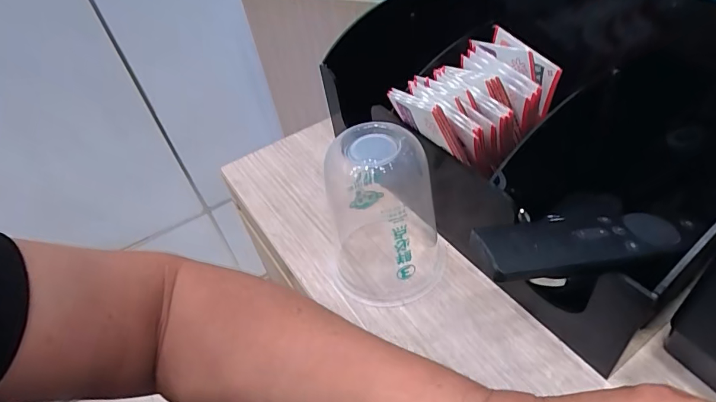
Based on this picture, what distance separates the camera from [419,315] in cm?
30.1

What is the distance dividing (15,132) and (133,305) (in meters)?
1.497

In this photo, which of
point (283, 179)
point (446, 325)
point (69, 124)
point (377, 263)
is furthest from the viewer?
point (69, 124)

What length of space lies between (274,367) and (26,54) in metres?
1.421

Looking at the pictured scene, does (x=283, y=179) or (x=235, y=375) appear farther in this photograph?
(x=283, y=179)

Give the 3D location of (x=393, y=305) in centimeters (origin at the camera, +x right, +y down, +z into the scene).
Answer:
(2.5, 7.3, 30.8)

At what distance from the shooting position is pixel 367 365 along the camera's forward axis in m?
0.221

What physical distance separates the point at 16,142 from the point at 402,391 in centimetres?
162.8

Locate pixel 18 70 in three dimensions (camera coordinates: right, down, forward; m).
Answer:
(-0.942, -0.363, 1.305)

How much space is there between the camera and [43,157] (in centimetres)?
145.0

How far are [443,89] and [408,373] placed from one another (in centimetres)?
17.6

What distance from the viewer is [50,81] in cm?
130.0

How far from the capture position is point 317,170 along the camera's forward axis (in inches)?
16.86

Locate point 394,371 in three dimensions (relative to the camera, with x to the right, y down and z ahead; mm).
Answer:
(18, 84, 214)

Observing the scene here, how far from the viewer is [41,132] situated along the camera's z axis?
1400mm

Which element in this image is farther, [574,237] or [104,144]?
[104,144]

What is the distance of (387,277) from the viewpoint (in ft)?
1.067

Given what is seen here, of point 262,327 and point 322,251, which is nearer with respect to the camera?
point 262,327

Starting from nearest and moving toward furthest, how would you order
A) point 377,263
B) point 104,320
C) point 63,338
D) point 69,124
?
point 63,338
point 104,320
point 377,263
point 69,124

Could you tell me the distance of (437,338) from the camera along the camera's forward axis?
288 mm

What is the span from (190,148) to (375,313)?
5.033ft

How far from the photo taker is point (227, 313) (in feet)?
0.819

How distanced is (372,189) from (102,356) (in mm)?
194
